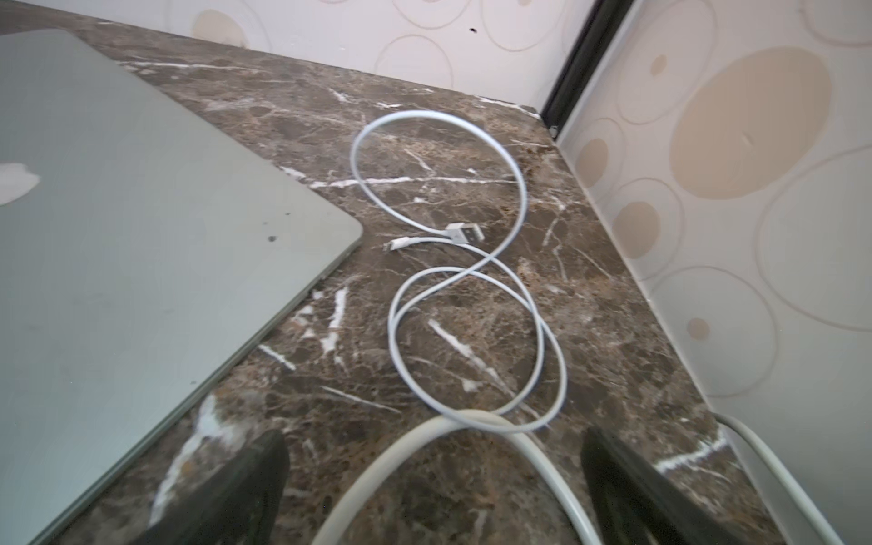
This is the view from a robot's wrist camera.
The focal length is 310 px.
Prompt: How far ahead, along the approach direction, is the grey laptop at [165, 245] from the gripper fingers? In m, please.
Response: 0.084

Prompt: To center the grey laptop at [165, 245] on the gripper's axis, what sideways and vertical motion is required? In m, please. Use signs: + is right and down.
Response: (-0.142, -0.028)

